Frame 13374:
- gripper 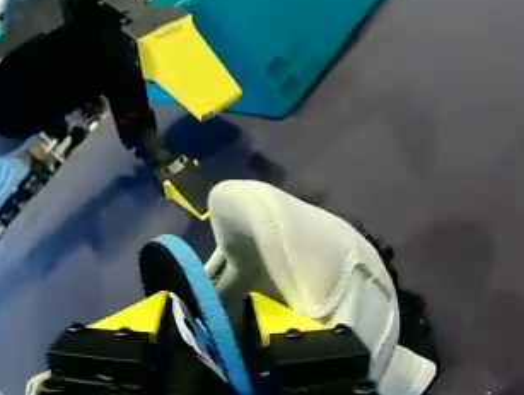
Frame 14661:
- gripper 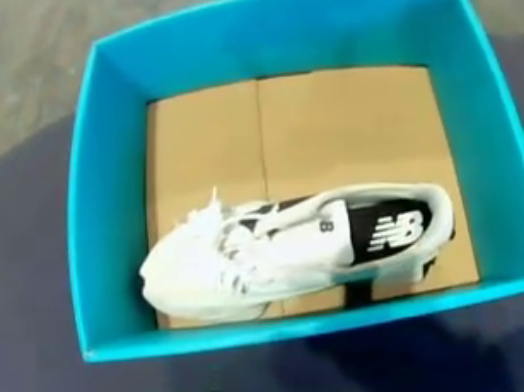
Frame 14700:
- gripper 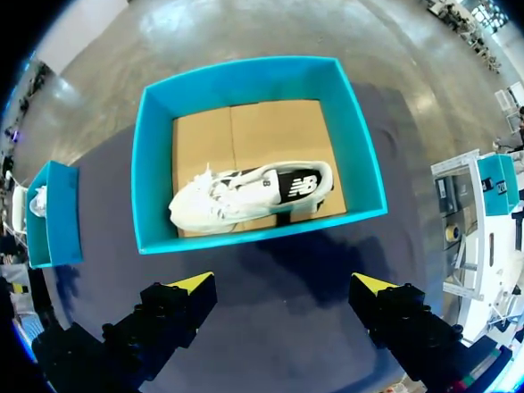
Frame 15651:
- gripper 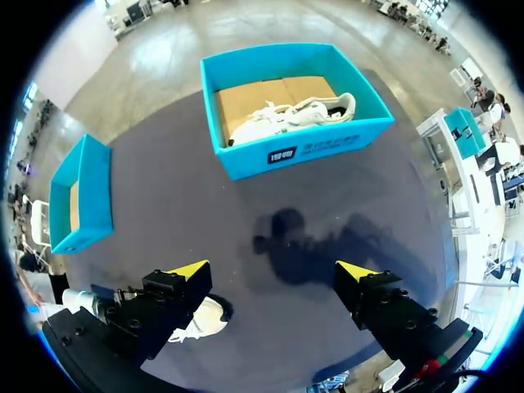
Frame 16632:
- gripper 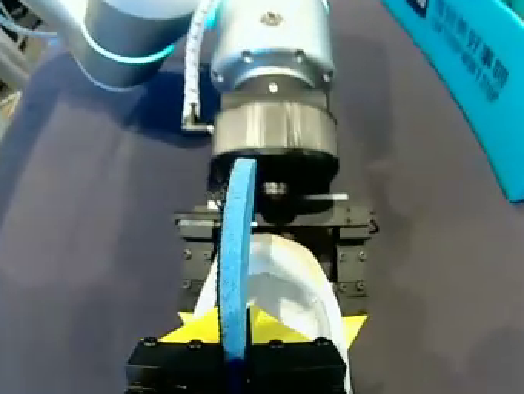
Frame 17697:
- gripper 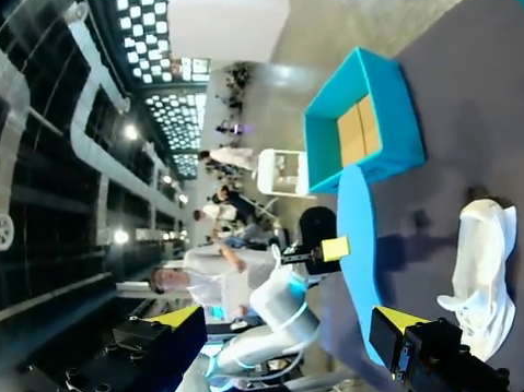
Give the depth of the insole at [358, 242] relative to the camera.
around 9.2 in
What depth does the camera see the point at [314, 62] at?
around 113.1 in
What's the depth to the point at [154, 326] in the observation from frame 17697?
around 3.0 in
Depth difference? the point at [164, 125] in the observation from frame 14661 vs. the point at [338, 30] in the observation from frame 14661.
around 3.3 in
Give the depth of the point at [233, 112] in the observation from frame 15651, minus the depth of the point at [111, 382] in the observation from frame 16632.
7.3 in
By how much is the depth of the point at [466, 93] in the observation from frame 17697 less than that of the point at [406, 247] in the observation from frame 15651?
3.2 in
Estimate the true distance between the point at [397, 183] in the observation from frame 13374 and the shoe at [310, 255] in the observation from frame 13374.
around 5.2 in
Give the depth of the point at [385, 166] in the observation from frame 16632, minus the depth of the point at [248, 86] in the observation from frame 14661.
-5.6 in
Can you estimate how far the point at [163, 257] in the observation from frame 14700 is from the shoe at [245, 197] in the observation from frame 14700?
around 9.9 in
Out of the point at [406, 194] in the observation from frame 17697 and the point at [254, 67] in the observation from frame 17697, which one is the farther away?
the point at [254, 67] in the observation from frame 17697
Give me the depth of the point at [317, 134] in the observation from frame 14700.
around 15.2 in
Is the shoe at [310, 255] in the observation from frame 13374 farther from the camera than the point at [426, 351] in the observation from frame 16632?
no
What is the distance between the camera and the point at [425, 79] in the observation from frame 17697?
around 15.4 in
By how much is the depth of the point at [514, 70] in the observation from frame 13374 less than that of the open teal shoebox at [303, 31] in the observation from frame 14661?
6.0 in
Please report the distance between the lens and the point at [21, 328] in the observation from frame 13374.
around 14.8 in
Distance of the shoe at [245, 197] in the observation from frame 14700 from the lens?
around 10.6 in
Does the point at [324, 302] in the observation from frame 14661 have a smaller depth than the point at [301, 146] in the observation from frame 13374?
no
